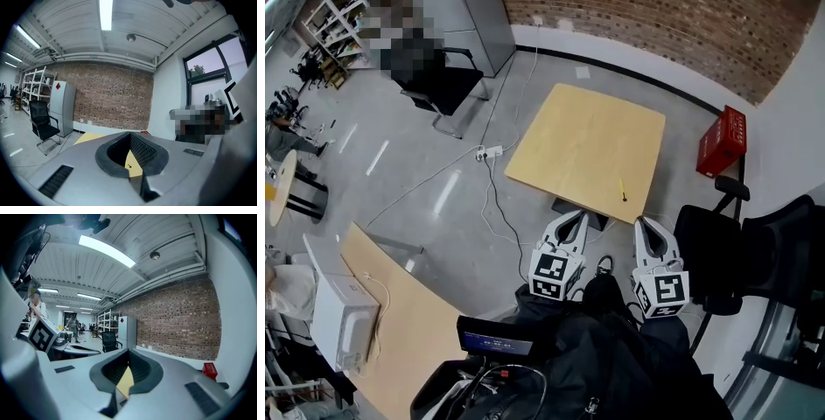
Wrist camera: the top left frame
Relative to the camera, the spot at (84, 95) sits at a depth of 5.3 ft.
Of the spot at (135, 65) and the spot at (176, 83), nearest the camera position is the spot at (176, 83).
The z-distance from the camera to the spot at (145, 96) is 6.6 ft.
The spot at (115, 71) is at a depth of 5.9 ft.
